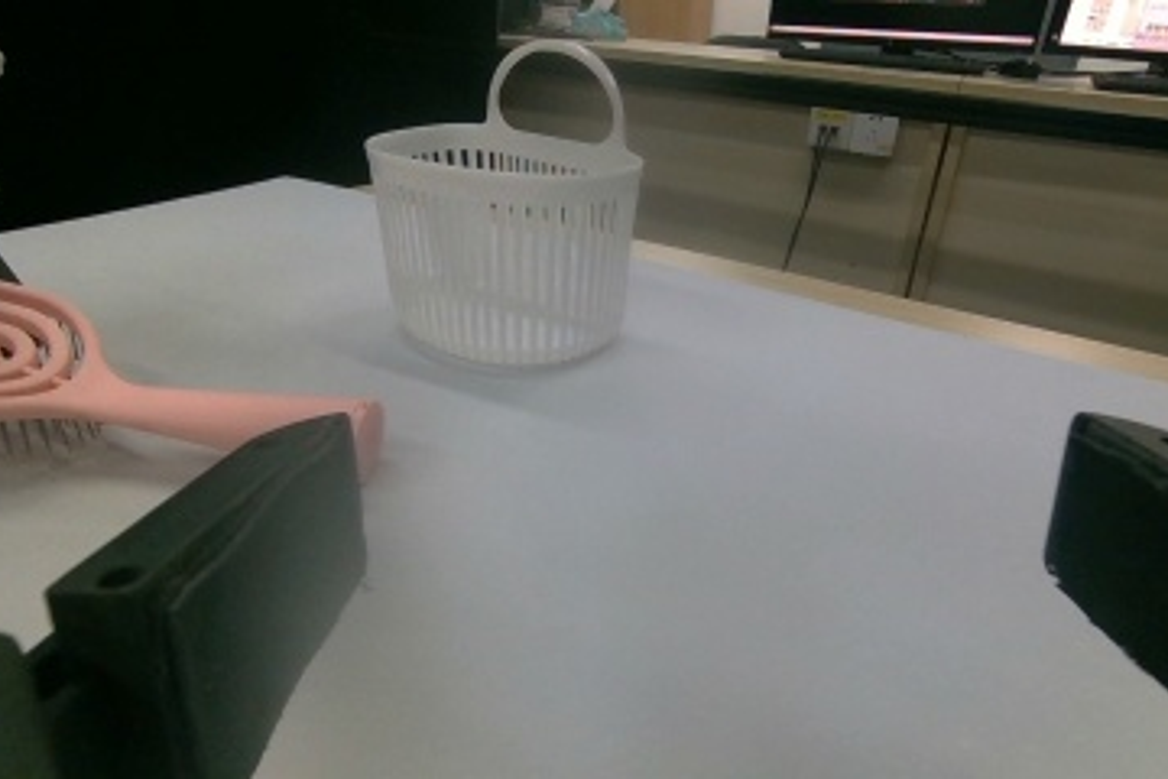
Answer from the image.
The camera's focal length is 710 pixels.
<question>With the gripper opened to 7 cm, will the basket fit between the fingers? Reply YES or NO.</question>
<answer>NO</answer>
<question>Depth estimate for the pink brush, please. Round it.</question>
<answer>approximately 25 cm</answer>
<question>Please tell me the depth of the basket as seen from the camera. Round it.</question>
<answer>approximately 30 cm</answer>
